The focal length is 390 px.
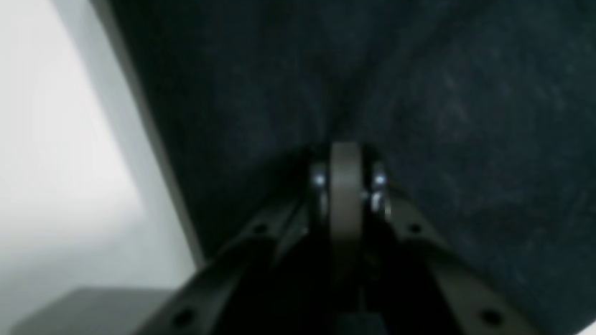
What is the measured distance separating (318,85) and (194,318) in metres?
0.083

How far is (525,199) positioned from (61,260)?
0.522 ft

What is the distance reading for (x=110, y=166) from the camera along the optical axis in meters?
0.125

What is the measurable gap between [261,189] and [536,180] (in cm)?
10.4

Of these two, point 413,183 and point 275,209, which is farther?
point 413,183

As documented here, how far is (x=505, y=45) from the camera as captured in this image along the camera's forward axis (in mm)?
140

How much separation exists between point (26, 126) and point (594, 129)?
0.657 feet

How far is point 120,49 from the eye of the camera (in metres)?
0.123

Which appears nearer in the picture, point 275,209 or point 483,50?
point 275,209

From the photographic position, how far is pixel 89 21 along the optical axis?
0.122m

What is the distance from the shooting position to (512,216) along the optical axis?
0.141m

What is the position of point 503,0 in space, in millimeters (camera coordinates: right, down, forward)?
(78, -63, 141)

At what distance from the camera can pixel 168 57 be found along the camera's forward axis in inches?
4.71

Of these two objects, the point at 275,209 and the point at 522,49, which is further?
the point at 522,49

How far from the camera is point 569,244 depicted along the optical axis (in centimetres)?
14.6

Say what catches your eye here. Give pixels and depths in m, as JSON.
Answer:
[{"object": "T-shirt", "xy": [448, 76], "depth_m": 0.135}]

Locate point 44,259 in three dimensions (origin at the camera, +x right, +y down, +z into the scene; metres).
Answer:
(-0.074, 0.027, 0.123)

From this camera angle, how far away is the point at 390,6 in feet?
0.421
